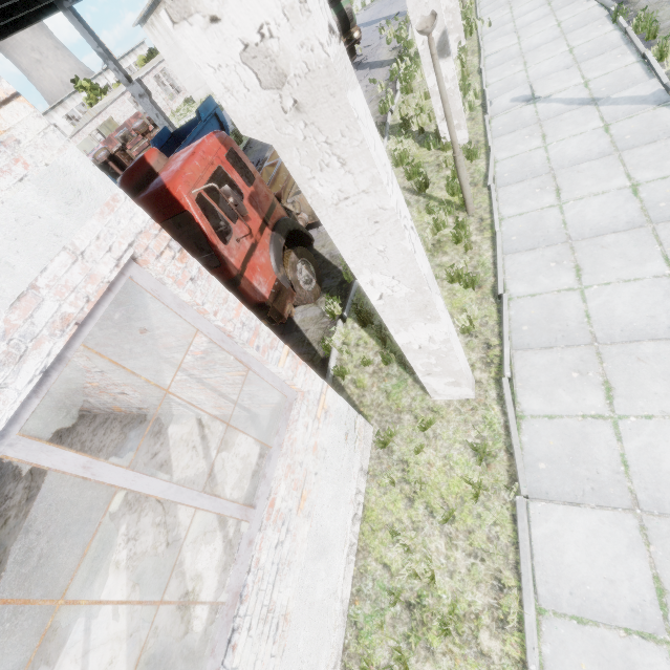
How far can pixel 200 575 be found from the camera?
154 inches

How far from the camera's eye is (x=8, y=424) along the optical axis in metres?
1.74

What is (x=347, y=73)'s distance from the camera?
1.99 meters

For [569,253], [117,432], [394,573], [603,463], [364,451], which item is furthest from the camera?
[117,432]

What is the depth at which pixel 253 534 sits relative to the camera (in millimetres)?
3068

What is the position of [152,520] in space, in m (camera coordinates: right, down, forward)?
(-2.58, 2.63, 4.75)

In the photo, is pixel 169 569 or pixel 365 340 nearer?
pixel 169 569

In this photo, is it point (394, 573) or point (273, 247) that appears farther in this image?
point (273, 247)

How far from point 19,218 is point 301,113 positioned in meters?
1.67

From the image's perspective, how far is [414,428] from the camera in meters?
4.95

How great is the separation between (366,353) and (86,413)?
20.9ft

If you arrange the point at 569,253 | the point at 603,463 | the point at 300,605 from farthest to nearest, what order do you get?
the point at 569,253
the point at 603,463
the point at 300,605

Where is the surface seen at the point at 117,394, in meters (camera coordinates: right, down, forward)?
(-3.59, 0.99, 5.55)

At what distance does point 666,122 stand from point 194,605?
1028cm

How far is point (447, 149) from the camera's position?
8692 millimetres

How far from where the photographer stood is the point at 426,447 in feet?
15.5

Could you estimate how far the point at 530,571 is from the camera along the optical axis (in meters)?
3.42

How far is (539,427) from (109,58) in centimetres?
2018

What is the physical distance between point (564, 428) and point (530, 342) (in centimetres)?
130

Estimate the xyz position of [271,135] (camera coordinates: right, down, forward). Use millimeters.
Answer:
(-424, -1318, 2223)

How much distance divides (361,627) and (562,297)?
5154mm

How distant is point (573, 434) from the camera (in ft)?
13.1

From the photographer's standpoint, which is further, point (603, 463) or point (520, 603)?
point (603, 463)
